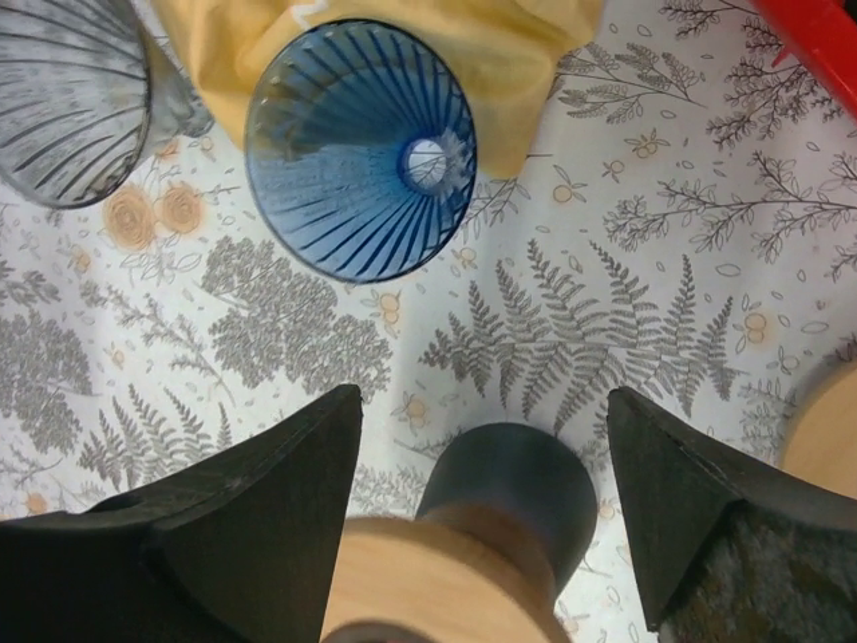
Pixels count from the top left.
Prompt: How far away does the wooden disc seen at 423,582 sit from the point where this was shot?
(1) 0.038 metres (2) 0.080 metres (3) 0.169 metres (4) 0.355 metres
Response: (3)

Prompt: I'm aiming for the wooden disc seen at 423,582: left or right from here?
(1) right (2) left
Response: (2)

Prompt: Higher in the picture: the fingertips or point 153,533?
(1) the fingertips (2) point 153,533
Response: (1)

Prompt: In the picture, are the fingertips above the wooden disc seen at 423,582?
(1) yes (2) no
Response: (1)

